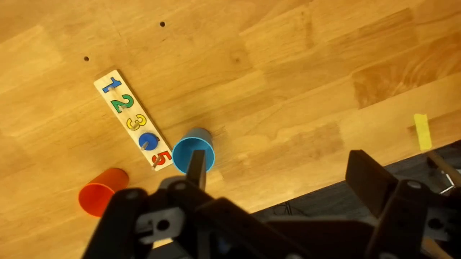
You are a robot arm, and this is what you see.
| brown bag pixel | No brown bag in view. |
| longest side of the low wooden number board | 216 mm. |
